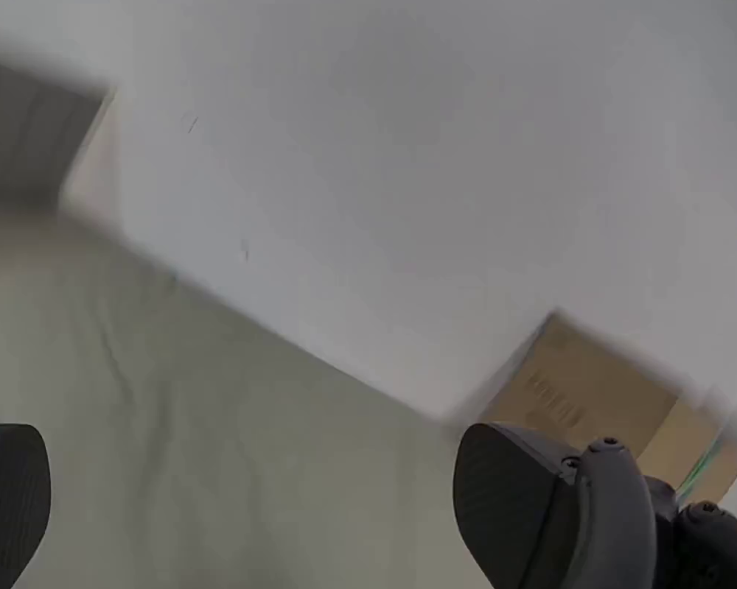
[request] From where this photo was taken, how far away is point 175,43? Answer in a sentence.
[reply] It's 96.3 cm away.
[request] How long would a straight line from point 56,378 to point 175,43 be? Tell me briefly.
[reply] 99.7 cm or so.
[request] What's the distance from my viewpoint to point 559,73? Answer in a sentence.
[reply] It's about 113.2 cm away.
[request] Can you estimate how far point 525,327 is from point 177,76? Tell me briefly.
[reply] approx 130.8 cm
